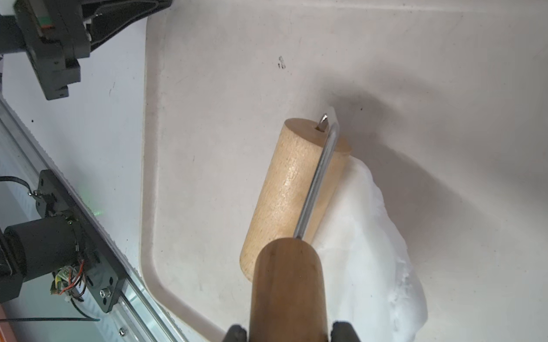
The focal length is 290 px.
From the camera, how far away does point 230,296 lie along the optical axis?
255 mm

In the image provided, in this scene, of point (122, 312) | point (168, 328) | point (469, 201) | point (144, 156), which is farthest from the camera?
point (122, 312)

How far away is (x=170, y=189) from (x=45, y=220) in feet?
0.66

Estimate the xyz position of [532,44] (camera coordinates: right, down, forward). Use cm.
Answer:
(11.8, -5.5, 13.7)

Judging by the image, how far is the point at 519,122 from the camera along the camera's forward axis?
0.14 meters

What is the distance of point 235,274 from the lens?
0.810ft

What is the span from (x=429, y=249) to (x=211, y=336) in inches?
8.03

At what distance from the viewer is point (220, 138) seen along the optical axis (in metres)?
0.23

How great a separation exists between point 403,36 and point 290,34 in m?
0.07

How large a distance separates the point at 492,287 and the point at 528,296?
0.01 metres

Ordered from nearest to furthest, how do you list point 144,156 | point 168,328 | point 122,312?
point 144,156, point 168,328, point 122,312

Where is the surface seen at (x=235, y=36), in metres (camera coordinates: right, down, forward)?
(-0.028, -0.091, 0.210)

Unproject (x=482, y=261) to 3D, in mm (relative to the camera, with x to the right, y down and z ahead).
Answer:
(110, 44, 160)

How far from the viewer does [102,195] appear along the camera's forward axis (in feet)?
1.10

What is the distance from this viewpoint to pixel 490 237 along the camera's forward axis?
156mm

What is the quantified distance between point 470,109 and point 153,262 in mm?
298

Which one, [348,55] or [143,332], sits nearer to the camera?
[348,55]

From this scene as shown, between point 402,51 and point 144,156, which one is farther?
point 144,156

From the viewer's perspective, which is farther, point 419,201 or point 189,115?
point 189,115

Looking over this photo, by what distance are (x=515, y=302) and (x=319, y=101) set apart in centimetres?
14.5

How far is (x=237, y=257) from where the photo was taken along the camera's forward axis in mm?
243

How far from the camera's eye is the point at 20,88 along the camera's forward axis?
406mm

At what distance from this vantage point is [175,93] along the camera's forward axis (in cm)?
25.0
